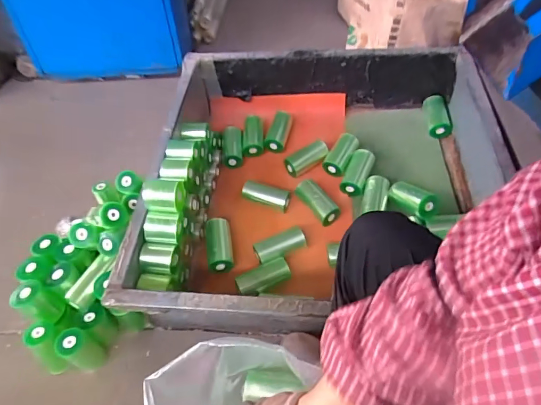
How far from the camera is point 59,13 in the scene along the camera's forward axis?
1583 millimetres

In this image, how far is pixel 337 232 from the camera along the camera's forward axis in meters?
0.996

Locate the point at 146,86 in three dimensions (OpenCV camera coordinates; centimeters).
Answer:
(-53.8, -50.1, 169.3)

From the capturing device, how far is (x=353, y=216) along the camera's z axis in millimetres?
1026

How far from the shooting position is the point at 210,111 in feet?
4.052

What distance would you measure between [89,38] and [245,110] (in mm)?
913

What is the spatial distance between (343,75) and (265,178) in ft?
1.253

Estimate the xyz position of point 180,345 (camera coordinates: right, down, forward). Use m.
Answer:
(-0.192, 0.305, 0.832)

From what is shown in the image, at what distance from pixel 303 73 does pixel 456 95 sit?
43.1cm

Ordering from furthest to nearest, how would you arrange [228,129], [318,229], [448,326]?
[228,129] > [318,229] > [448,326]

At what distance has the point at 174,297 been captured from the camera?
0.704 meters

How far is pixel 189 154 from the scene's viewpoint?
92.3cm

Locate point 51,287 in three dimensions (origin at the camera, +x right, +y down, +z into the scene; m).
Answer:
(-0.440, 0.171, 0.787)

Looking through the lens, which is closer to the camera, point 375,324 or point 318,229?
point 375,324

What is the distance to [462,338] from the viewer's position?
0.844ft

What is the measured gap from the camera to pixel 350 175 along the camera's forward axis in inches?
41.21

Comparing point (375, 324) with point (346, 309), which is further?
point (346, 309)

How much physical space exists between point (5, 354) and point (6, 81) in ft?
4.367

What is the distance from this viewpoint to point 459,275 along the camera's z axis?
31.9cm

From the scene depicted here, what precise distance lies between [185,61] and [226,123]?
0.722 ft

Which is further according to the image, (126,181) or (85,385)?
(126,181)

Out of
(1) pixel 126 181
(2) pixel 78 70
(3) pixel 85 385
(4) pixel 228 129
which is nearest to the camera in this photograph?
(3) pixel 85 385

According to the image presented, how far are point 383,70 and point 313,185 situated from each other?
16.67 inches
